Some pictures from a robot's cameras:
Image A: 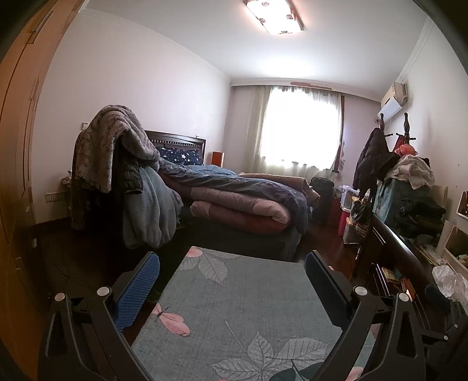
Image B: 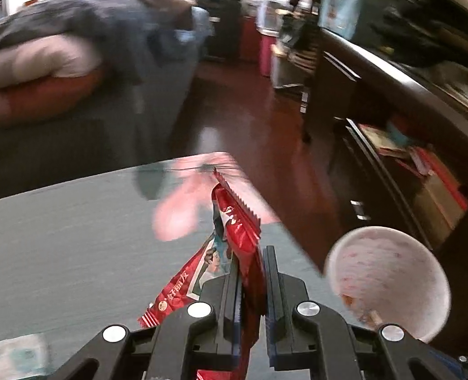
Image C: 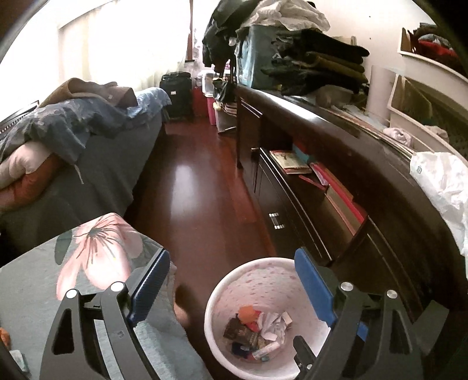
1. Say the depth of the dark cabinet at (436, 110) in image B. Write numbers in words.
forty-five centimetres
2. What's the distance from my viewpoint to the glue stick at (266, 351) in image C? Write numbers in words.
thirty-three centimetres
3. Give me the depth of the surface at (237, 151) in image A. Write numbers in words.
three hundred sixty-five centimetres
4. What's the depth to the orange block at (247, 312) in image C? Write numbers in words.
thirty-nine centimetres
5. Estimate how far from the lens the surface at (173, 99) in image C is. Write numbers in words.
two hundred nine centimetres
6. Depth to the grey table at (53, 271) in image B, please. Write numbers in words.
twenty-three centimetres
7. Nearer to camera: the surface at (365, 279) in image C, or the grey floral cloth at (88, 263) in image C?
the grey floral cloth at (88, 263) in image C
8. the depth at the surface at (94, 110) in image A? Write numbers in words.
one hundred thirty-five centimetres
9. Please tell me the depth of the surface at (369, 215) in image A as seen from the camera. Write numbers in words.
one hundred fifty-three centimetres
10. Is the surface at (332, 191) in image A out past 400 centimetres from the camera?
no
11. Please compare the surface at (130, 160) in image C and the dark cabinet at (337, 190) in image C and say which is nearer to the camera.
the dark cabinet at (337, 190) in image C
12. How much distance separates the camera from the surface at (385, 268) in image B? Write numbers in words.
forty-six centimetres
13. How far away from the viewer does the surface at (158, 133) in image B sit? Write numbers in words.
eighty-nine centimetres
